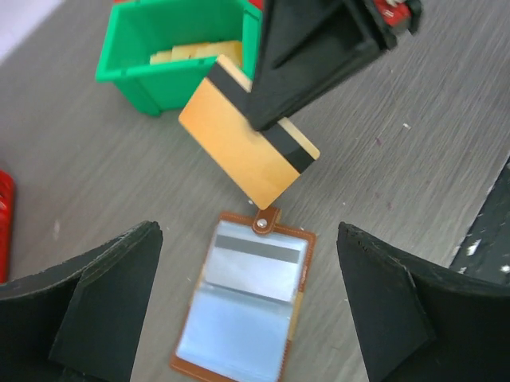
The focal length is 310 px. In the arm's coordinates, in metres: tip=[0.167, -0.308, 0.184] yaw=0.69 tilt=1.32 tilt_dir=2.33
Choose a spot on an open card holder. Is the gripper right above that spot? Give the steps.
Open card holder: at (245, 313)
Spot straight below the gripper: (292, 281)
Error right in the image ≈ -0.044 m
Error up in the image ≈ -0.027 m
Image right, in the arm's axes = (cos(yaw), sin(yaw)) = (cos(0.69), sin(0.69)) = (0.771, 0.637)
Image up, in the arm's axes = (-sin(yaw), cos(yaw)) = (-0.637, 0.771)
Move = error right × image right + error up × image up = -0.044 × (0.771, 0.637) + (-0.027) × (-0.637, 0.771) = (-0.017, -0.049) m
New position = tip + move = (0.167, -0.308) + (-0.017, -0.049) = (0.150, -0.357) m
Distance to move = √((-0.017)² + (-0.049)²) = 0.052 m
Lined up (within 0.02 m)? 0.052 ≥ 0.02, so no
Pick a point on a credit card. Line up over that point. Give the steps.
Credit card: at (248, 146)
Spot straight below the gripper: (292, 281)
Error right in the image ≈ -0.006 m
Error up in the image ≈ 0.059 m
Image right, in the arm's axes = (cos(yaw), sin(yaw)) = (cos(0.69), sin(0.69)) = (0.771, 0.637)
Image up, in the arm's axes = (-sin(yaw), cos(yaw)) = (-0.637, 0.771)
Move = error right × image right + error up × image up = -0.006 × (0.771, 0.637) + 0.059 × (-0.637, 0.771) = (-0.042, 0.042) m
New position = tip + move = (0.167, -0.308) + (-0.042, 0.042) = (0.125, -0.266) m
Distance to move = √((-0.042)² + 0.042²) = 0.059 m
Lined up already (within 0.02 m)? 0.059 ≥ 0.02, so no
